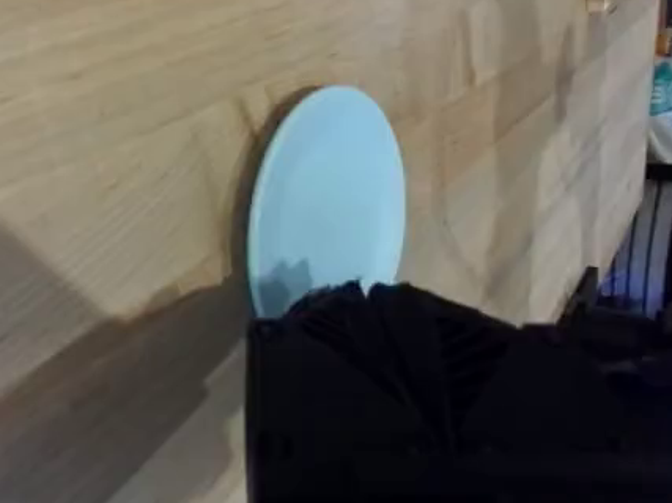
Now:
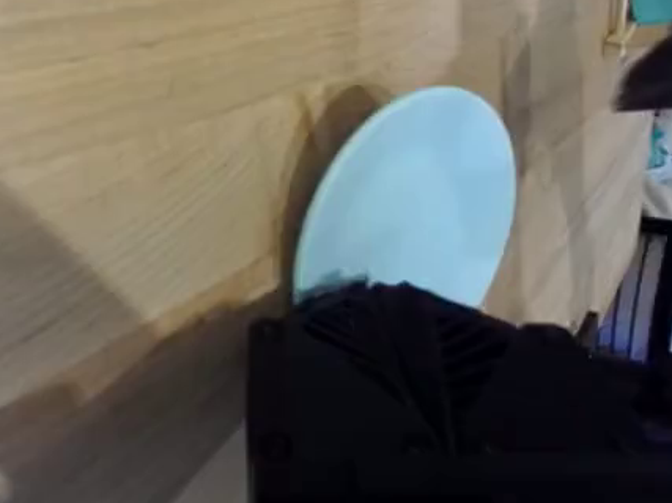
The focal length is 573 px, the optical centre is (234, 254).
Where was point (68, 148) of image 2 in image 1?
[5, 180]
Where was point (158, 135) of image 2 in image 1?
[93, 157]
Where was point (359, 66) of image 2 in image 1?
[300, 64]
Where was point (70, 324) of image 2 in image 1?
[23, 334]
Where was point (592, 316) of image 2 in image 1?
[593, 270]
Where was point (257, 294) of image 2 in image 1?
[210, 289]
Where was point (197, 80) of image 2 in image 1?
[128, 101]
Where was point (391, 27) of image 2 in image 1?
[332, 20]
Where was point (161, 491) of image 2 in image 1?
[129, 472]
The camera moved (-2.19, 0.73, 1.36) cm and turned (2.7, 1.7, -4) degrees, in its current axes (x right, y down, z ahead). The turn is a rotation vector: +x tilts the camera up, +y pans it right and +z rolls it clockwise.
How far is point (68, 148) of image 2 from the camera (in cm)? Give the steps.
In image 1: (5, 180)
Lens distortion: small
Corrected for the turn = (5, 180) rotated by (-2.7, -1.7, 4) degrees = (-9, 190)
Disparity in x = -9 − 68 = -77 px
Pixels from centre = -9 − 234 = -243 px
Depth = (focal length × move right − pixels from centre × move ahead) ÷ disparity = (573 × (-2.19) − (-243) × 1.36) ÷ (-77) = (-1254.87 − (-330.48)) ÷ (-77) = -924.39 ÷ (-77) = 12.0 cm
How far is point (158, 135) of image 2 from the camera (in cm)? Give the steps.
In image 1: (93, 157)
Lens distortion: small
Corrected for the turn = (93, 157) rotated by (-2.7, -1.7, 4) degrees = (82, 174)
Disparity in x = 82 − 158 = -76 px
Pixels from centre = 82 − 234 = -152 px
Depth = (focal length × move right − pixels from centre × move ahead) ÷ disparity = (573 × (-2.19) − (-152) × 1.36) ÷ (-76) = (-1254.87 − (-206.72)) ÷ (-76) = -1048.15 ÷ (-76) = 13.8 cm
